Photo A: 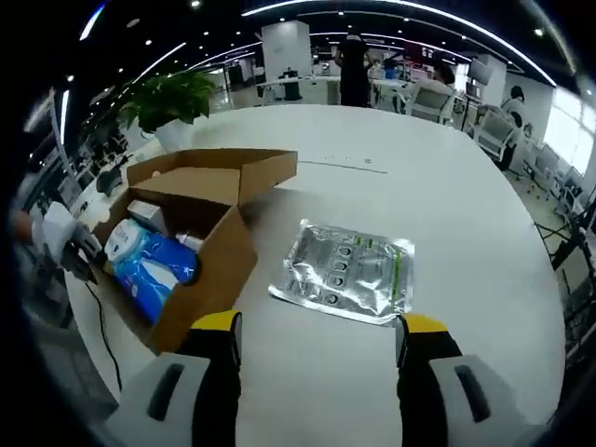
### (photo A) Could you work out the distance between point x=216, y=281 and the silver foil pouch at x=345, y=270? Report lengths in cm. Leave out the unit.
14.2

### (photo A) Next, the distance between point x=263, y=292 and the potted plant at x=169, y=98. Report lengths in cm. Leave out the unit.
65.8

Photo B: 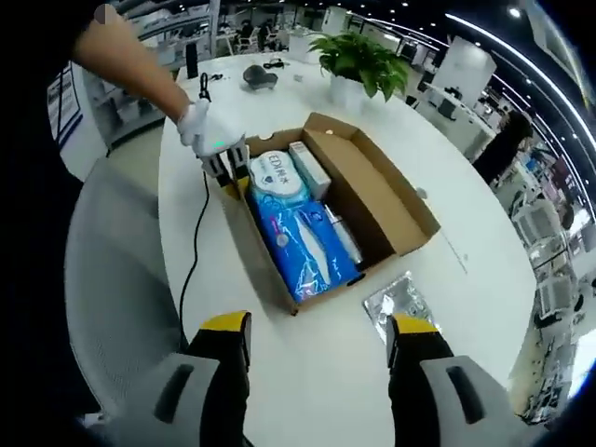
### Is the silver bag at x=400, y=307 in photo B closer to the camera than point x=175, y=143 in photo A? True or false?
true

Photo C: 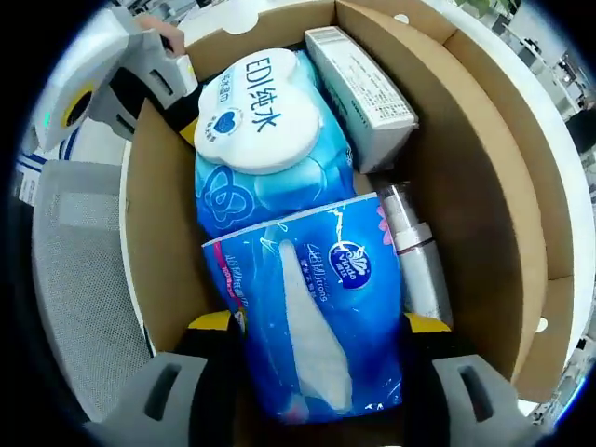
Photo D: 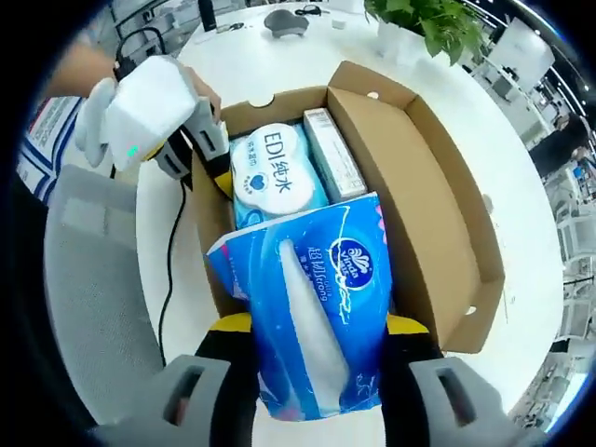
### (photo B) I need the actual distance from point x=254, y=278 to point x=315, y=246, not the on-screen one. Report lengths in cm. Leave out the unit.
10.5

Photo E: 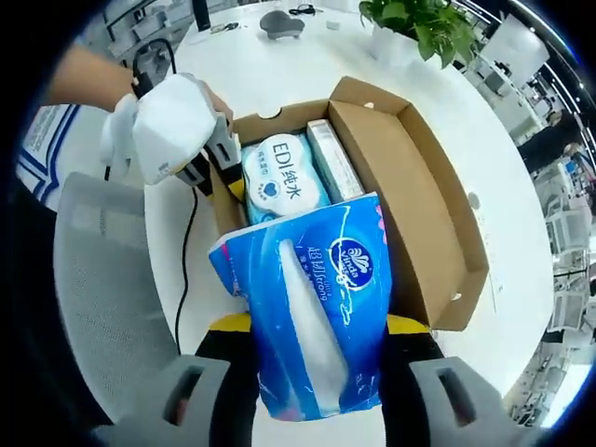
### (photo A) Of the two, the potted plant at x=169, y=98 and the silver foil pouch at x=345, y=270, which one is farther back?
potted plant

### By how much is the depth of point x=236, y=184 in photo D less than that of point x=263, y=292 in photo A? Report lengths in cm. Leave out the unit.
3.9

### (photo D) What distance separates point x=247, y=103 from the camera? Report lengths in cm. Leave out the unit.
16.7

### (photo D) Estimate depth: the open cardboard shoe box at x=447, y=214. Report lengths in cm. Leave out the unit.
18.7

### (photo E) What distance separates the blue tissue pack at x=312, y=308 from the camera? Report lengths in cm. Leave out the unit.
7.6

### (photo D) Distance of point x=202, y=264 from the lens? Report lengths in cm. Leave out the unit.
20.6

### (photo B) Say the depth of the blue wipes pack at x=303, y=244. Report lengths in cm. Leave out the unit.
25.9

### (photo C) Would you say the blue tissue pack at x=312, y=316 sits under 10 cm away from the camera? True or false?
true

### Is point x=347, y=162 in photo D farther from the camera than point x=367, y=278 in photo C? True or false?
true

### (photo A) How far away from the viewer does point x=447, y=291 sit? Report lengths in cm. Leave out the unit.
19.5

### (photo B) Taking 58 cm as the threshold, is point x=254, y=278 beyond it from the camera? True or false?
false

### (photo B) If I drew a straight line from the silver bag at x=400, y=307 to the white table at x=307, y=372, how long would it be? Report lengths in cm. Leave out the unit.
18.9

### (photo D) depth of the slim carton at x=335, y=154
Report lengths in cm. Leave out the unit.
18.0

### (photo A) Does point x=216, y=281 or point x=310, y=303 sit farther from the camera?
point x=310, y=303

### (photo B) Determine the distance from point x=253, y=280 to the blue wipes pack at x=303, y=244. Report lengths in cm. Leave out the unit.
9.6

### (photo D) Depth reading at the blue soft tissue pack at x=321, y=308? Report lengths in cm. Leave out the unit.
7.6

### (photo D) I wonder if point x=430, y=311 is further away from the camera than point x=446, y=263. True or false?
false

